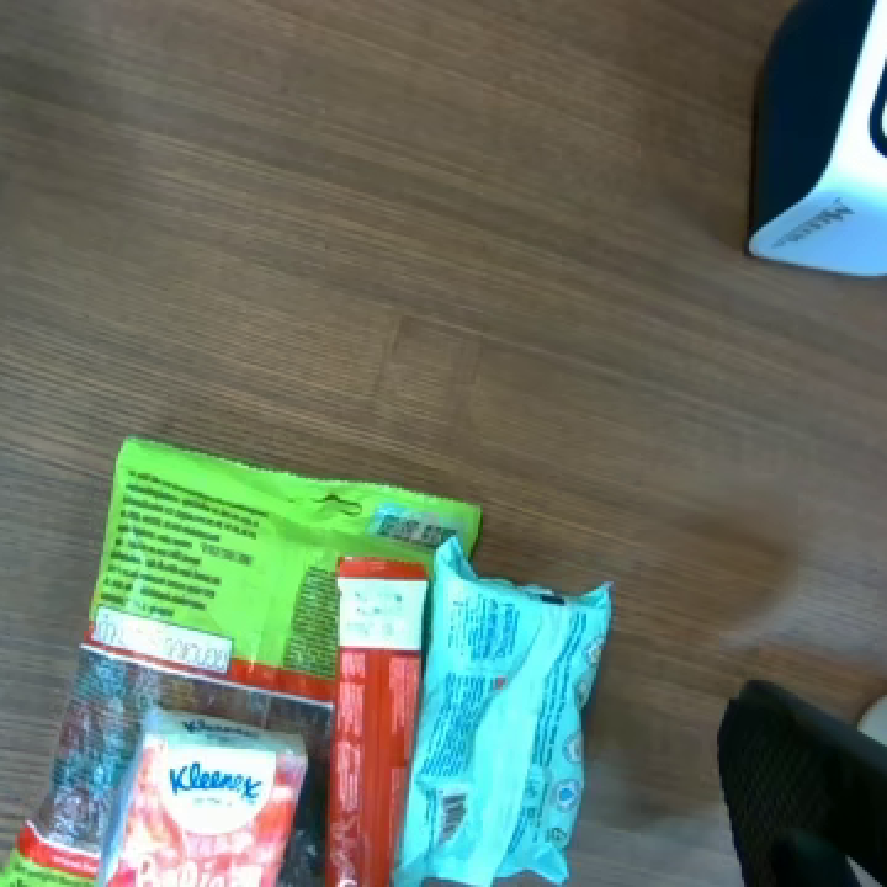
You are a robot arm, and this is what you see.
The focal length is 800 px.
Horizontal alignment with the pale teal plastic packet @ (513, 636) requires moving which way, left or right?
right
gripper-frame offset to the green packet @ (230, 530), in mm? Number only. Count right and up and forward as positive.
-34, -81, 173
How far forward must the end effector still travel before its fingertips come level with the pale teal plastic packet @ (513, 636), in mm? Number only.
158
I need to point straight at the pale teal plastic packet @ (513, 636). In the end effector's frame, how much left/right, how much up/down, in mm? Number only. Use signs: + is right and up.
68, -117
